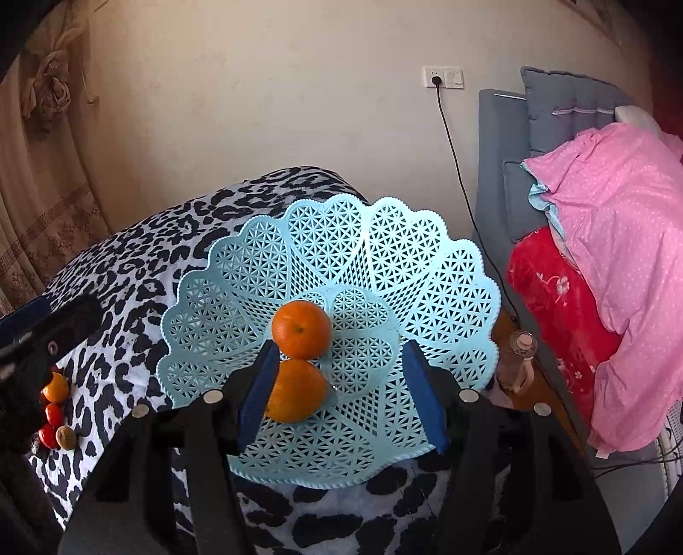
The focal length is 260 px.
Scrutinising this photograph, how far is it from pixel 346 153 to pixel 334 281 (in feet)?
2.703

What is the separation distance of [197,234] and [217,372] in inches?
10.07

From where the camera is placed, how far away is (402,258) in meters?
0.209

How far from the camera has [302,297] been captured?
0.732ft

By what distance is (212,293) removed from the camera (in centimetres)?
19.6

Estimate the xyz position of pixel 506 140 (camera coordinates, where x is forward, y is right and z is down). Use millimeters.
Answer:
(781, 671, -559)

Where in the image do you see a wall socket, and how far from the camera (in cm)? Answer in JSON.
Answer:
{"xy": [442, 77], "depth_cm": 73.3}

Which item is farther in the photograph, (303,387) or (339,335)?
(339,335)

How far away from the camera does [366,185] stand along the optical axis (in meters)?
0.991

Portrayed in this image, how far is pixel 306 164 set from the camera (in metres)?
0.911

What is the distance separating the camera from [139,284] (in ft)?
0.895

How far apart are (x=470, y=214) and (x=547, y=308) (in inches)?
23.63

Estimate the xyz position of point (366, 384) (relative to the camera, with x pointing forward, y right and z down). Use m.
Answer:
(0.162, 0.018, 0.068)

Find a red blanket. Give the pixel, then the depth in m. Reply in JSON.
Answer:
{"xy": [555, 299], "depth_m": 0.658}

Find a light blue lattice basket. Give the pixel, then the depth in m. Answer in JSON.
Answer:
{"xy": [427, 273], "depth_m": 0.189}

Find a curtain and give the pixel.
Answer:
(34,192)

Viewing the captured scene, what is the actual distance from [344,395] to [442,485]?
0.085 meters

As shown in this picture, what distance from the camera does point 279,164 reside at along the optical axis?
2.943 feet

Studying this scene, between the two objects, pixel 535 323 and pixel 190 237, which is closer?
pixel 190 237

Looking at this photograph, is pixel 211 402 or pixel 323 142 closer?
pixel 211 402

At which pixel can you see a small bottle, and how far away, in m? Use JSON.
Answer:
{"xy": [519, 354], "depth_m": 0.665}

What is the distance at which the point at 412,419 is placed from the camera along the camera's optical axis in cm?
11.7
